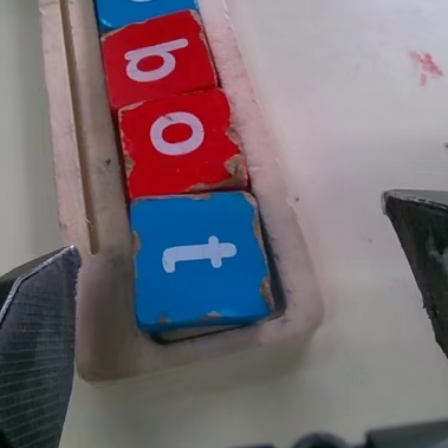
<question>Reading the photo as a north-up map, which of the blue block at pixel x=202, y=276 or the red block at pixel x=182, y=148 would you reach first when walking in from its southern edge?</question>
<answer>The blue block.</answer>
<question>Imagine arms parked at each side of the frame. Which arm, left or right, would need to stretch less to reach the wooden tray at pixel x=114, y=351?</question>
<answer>Left.</answer>
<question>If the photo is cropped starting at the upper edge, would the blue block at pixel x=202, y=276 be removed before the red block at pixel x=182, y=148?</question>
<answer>No.</answer>
